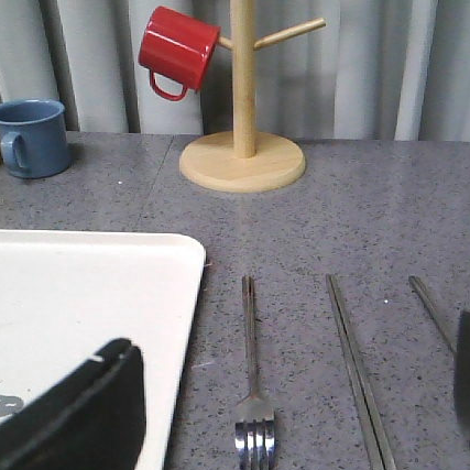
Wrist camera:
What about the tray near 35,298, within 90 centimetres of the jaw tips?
Yes
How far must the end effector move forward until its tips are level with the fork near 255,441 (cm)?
Close to 16.3 centimetres.
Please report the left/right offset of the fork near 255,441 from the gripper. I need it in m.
0.026 metres left, more or less.
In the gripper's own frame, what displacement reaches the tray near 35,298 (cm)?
Move the gripper 20.7 centimetres left, 13.3 centimetres down and 28.1 centimetres forward.
